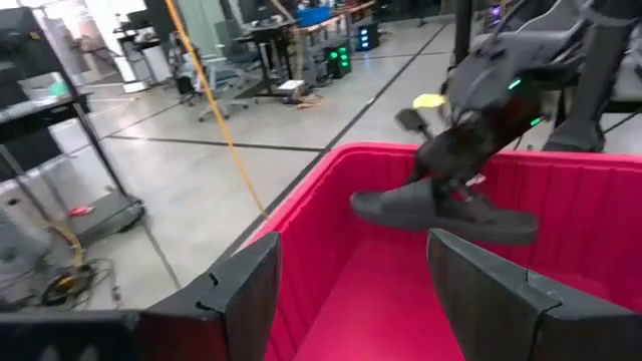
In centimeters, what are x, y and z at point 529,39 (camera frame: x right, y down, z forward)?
(22.4, -15.7, 35.0)

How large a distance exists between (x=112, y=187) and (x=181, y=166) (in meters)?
0.62

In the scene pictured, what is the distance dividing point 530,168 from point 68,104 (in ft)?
8.48

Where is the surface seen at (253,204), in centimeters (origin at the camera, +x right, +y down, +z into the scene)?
(-52.2, 15.0, 241.6)

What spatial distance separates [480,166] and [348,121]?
3.16 metres

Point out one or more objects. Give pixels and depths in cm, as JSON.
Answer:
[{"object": "black slide", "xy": [441, 213], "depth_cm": 41.0}]

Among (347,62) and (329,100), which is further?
(347,62)

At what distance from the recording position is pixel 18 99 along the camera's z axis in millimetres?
1929

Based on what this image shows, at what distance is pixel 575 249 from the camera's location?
46.9cm

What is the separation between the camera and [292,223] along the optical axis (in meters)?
0.42

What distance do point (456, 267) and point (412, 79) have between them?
4.53 metres

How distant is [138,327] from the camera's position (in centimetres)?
3.8

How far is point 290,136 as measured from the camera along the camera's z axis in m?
3.39

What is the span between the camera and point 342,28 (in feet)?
18.12

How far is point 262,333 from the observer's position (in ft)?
0.27

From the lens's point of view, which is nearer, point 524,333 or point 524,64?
point 524,333

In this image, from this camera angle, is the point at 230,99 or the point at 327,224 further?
the point at 230,99

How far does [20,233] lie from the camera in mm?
2013
